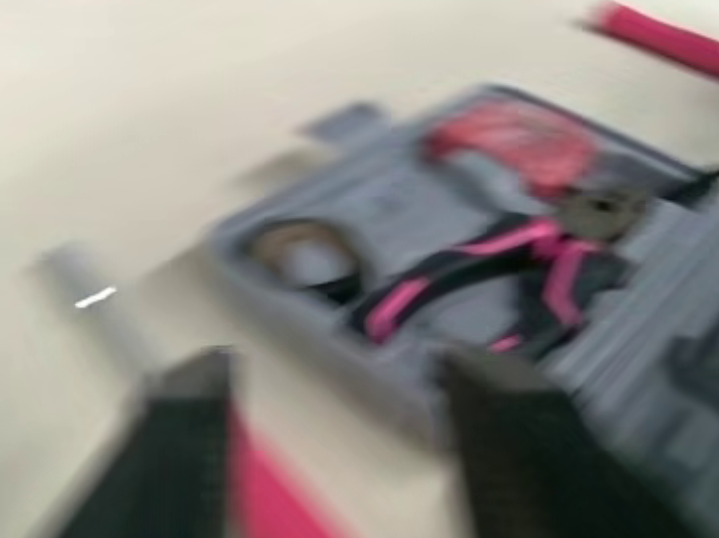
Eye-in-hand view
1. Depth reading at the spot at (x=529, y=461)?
7.3 centimetres.
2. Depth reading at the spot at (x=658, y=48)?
47.9 centimetres.
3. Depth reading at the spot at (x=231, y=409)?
8.0 centimetres.
